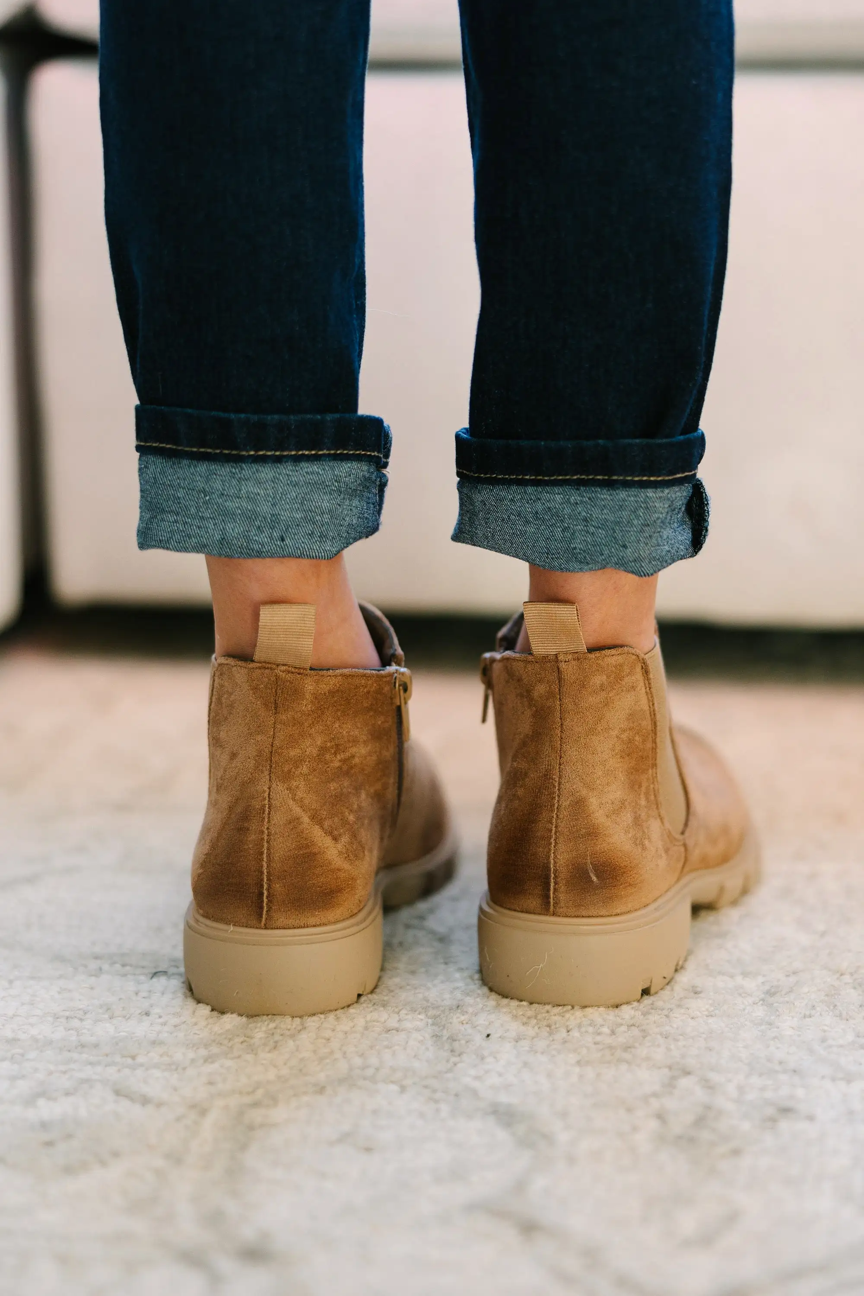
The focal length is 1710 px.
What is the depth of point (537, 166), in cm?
61.7
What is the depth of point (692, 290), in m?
0.621
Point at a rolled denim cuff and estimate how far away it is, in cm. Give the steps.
Location: (584, 502)
Edge pixels: (460, 494), (706, 507)
Size in pixels = √((706 − 460)² + (507 − 494)²) = 246 px
Physical size ≈ 9.3 cm
Depth = focal length × physical size / size in pixels = 1710 × 9.3 / 246 = 64.6 cm
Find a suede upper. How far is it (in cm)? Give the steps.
Location: (309, 792)
Edge pixels: (259, 927), (371, 611)
Size in pixels = √((371 − 259)² + (927 − 611)²) = 335 px
Physical size ≈ 13.3 cm
Depth = focal length × physical size / size in pixels = 1710 × 13.3 / 335 = 67.9 cm
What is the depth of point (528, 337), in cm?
63.1
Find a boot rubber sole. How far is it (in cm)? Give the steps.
Location: (604, 941)
Edge pixels: (484, 980), (754, 884)
Size in pixels = √((754 − 484)² + (980 − 884)²) = 287 px
Physical size ≈ 11.5 cm
Depth = focal length × physical size / size in pixels = 1710 × 11.5 / 287 = 68.5 cm
